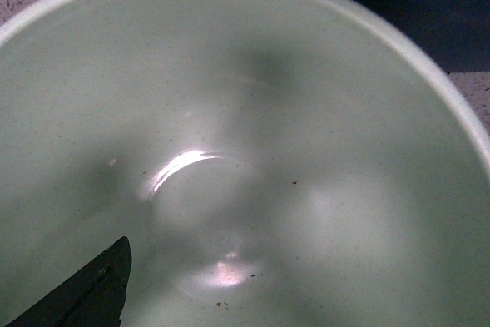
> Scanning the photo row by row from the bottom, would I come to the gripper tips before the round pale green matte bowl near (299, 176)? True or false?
True.
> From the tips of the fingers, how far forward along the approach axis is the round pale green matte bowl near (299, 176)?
24 mm.
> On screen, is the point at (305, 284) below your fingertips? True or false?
True.
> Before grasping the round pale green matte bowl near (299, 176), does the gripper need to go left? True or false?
False.
